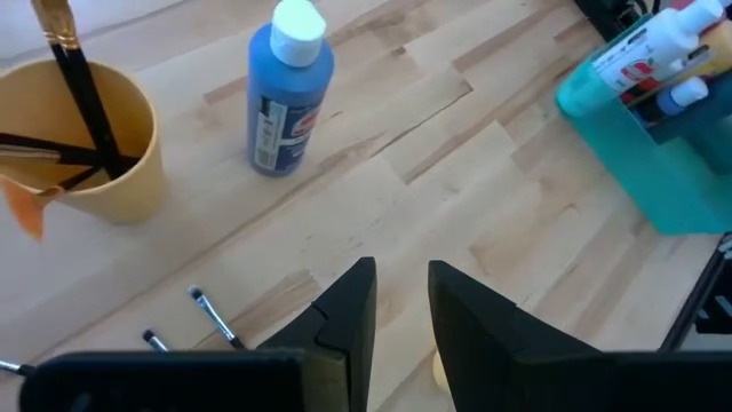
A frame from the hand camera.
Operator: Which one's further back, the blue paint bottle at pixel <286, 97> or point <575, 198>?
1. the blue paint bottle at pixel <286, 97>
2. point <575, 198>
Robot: 2. point <575, 198>
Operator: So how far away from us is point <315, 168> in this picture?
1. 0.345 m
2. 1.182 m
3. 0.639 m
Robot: 1. 0.345 m
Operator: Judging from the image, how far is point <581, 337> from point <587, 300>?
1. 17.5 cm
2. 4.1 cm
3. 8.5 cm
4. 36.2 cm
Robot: 2. 4.1 cm
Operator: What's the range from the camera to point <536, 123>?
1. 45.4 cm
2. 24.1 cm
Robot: 1. 45.4 cm
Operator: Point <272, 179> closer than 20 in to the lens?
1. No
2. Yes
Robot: 2. Yes
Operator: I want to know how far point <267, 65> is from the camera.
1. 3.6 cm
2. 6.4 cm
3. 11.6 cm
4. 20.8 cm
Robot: 4. 20.8 cm
